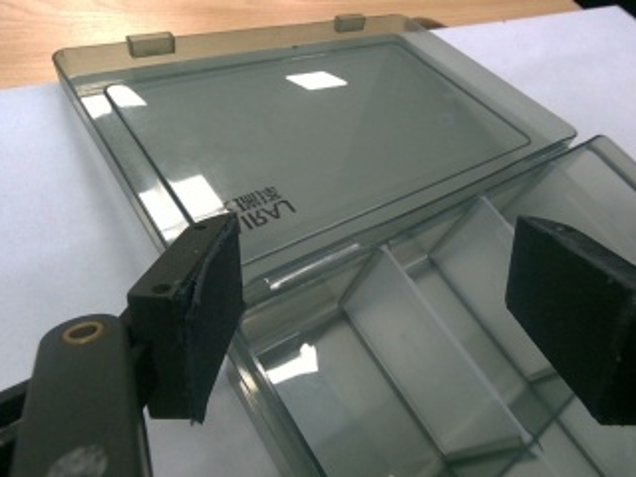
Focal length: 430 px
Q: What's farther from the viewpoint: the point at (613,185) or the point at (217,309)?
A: point at (613,185)
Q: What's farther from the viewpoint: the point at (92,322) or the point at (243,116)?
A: point at (243,116)
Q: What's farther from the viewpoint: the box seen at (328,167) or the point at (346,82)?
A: point at (346,82)
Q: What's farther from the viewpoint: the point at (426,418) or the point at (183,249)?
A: point at (426,418)
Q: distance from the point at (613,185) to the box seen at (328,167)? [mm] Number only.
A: 134
